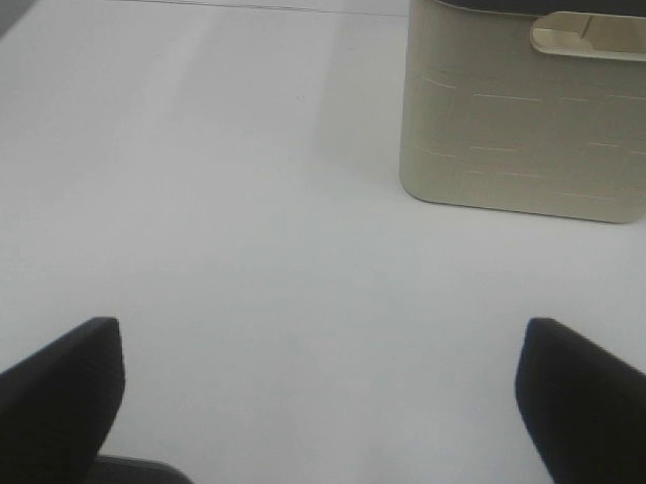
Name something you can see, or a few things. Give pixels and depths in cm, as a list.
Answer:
- beige bin (520,113): 36.8 cm

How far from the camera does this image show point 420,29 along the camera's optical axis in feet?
1.124

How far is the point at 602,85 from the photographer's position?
33.8cm

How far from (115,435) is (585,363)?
321 mm

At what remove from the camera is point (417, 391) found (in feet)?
1.176

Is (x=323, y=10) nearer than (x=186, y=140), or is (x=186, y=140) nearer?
(x=186, y=140)

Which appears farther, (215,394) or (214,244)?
(214,244)

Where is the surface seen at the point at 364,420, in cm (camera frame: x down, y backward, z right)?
(11.6, -34.7, 2.7)

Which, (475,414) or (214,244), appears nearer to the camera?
(475,414)

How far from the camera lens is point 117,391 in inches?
4.69

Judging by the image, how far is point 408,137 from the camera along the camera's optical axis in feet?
1.382

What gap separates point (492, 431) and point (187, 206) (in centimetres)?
30.0

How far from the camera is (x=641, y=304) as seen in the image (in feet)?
1.310

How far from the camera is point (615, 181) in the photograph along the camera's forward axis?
404 mm

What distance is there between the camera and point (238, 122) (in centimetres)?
53.5

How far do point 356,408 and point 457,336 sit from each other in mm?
92

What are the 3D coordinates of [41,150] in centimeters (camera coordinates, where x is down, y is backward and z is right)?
(-9.0, -50.8, -27.3)

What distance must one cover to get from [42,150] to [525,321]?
18.18 inches
